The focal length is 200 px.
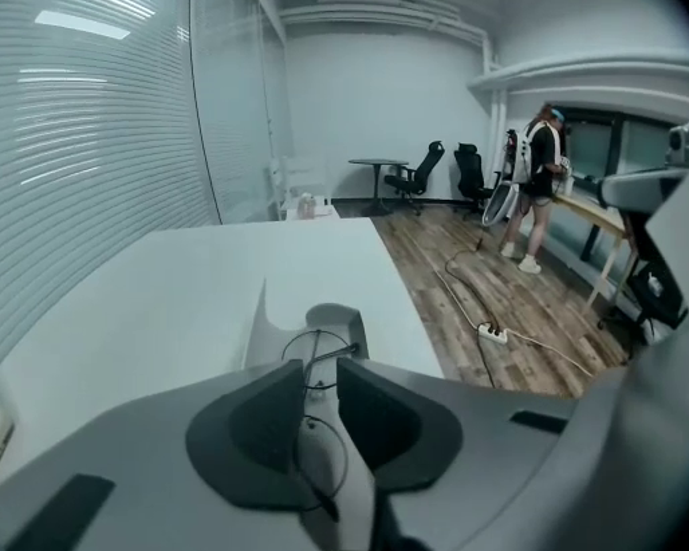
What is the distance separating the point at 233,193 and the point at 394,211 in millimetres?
2259

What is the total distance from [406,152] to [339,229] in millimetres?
2946

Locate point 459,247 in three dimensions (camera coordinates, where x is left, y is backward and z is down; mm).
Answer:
(-1144, -1894, -268)

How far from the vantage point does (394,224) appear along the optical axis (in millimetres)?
2320

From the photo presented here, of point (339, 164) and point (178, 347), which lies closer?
point (178, 347)

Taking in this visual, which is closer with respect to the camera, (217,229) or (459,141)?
(217,229)

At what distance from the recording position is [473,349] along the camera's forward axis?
0.977m

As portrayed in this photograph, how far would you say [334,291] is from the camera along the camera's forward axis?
0.235 m

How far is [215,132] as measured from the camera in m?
0.679

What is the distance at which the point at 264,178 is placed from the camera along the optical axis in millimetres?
1395

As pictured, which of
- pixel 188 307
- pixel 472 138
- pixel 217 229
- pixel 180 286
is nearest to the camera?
pixel 188 307

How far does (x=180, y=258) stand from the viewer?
0.958 feet

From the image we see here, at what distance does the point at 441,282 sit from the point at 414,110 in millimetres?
2476

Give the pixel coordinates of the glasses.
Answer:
(311, 393)

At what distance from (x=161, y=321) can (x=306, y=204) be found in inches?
47.48

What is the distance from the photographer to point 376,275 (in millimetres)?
258

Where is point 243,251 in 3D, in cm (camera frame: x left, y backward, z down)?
(17.2, -31.5, -4.1)

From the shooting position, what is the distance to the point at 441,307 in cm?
123.7
